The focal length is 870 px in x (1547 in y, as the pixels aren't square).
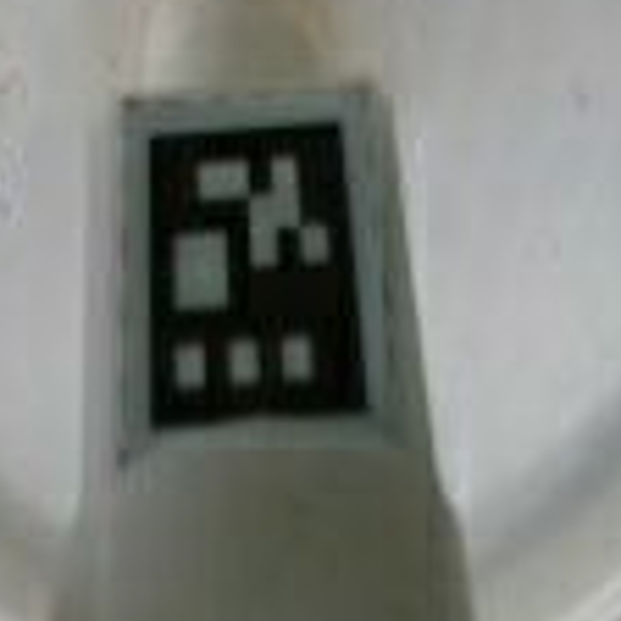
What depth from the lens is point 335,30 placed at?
0.421 ft

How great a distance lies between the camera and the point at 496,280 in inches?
6.34

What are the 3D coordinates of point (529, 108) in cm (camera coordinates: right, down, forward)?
(3.5, -1.8, 14.8)

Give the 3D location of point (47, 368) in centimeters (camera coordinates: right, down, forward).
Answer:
(-5.1, 0.6, 16.6)

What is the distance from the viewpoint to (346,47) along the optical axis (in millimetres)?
129

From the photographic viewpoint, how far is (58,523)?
0.181 metres

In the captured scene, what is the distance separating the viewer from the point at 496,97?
148 mm

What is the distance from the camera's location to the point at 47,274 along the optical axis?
0.517 ft

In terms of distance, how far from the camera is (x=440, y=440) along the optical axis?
0.175 metres

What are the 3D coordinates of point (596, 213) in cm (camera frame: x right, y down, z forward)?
(4.8, -0.9, 15.6)

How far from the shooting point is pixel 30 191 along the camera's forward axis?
0.496ft

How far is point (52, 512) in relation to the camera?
0.180 m
